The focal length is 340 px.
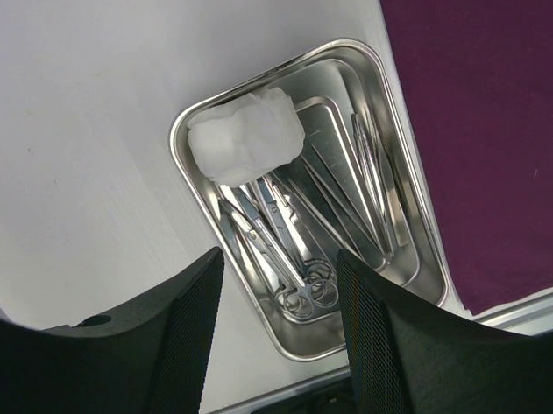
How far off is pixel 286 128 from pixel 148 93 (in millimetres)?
117

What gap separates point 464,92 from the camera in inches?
10.74

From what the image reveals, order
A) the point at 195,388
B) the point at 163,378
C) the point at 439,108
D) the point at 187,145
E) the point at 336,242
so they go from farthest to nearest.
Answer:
the point at 336,242 > the point at 439,108 > the point at 187,145 > the point at 195,388 > the point at 163,378

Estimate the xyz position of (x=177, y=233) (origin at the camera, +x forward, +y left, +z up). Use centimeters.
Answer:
(30.9, 8.9, -2.4)

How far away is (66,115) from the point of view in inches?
10.87

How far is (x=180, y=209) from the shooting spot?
30.2 cm

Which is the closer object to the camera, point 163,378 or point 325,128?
point 163,378

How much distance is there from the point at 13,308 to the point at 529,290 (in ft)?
1.663

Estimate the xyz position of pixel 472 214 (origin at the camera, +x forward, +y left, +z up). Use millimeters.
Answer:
(306, -179, -6)

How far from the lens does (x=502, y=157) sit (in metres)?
0.290

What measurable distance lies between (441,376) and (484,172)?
0.292 meters

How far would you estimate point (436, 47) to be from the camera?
10.33 inches

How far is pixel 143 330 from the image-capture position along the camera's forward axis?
0.066m

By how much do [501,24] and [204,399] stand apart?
17.56 inches

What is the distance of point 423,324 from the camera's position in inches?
2.75

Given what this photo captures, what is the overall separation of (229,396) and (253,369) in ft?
0.148

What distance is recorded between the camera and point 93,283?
32.4 cm

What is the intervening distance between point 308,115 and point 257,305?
16.2 centimetres

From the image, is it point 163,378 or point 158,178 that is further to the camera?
point 158,178

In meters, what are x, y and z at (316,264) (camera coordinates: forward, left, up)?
(0.316, -0.037, -0.054)

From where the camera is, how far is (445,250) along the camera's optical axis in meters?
0.317

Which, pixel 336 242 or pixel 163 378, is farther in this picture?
pixel 336 242

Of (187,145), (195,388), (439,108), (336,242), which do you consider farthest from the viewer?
(336,242)
